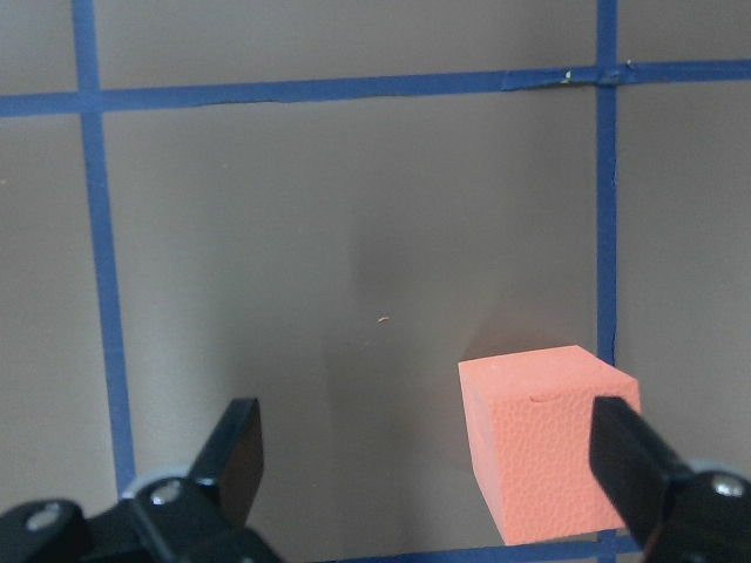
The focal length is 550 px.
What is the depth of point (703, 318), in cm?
27.1
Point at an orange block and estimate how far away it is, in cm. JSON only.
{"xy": [528, 399], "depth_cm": 20.8}
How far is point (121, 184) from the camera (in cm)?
25.4
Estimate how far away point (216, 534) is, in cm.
8.4
